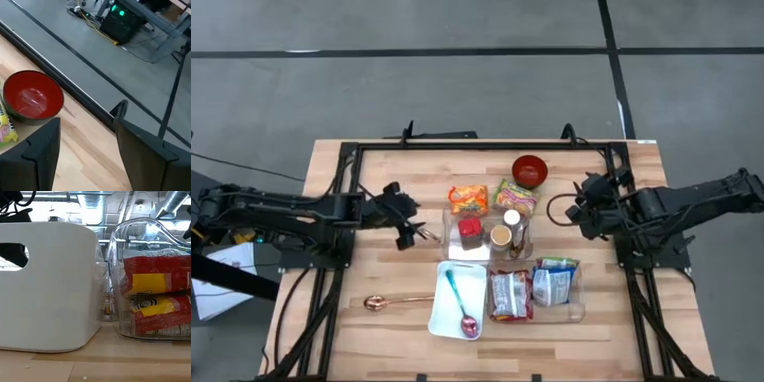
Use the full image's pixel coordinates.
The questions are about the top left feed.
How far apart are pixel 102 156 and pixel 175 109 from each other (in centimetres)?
232.1

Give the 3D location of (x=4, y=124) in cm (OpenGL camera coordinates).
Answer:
(-15.4, -4.9, -27.7)

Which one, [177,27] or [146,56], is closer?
[177,27]

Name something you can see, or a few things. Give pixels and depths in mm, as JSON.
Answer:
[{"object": "bowl", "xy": [31, 99], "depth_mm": 335}]

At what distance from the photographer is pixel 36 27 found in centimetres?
213.3

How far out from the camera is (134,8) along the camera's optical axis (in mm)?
2619

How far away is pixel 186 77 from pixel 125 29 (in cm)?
150.2

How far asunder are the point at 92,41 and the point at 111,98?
3.487 feet

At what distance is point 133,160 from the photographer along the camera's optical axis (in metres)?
0.084

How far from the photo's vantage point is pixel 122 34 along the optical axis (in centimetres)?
275.0

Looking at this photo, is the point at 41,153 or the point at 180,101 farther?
the point at 180,101

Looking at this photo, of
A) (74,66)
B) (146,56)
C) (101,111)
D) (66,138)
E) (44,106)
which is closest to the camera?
(44,106)

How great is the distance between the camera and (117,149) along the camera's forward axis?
419 millimetres

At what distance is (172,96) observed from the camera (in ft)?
8.674

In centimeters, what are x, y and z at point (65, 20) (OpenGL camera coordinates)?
(-45.5, 112.5, -256.9)

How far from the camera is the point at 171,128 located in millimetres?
2141

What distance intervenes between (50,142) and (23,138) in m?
0.279

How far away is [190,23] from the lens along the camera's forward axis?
8.634ft
